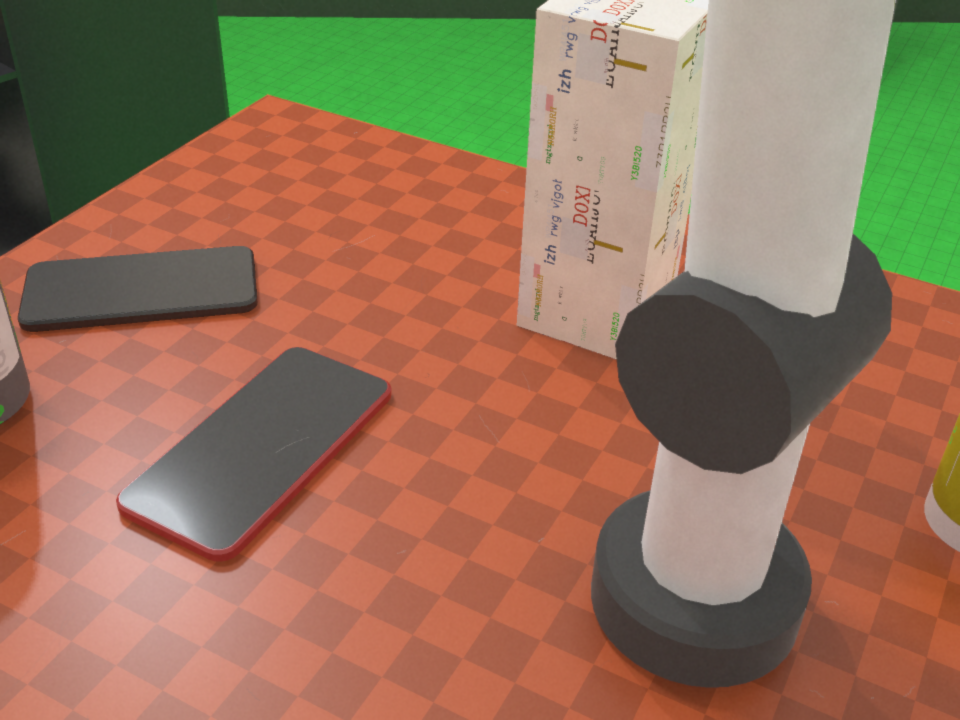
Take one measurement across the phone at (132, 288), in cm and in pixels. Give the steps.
Real size ≈ 14.2 cm
Opposite edges: (21, 298), (255, 278)
Size in pixels = √((255 - 21)² + (298 - 278)²) = 235 px
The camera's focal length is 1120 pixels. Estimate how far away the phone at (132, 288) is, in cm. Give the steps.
Distance = focal length × real size / size in pixels = 1120 × 14.2 / 235 = 67.7 cm
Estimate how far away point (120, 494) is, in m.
0.56
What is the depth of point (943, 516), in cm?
56.0
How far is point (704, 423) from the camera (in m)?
0.41
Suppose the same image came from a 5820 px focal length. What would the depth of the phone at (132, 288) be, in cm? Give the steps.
Distance = focal length × real size / size in pixels = 5820 × 14.2 / 235 = 351.7 cm
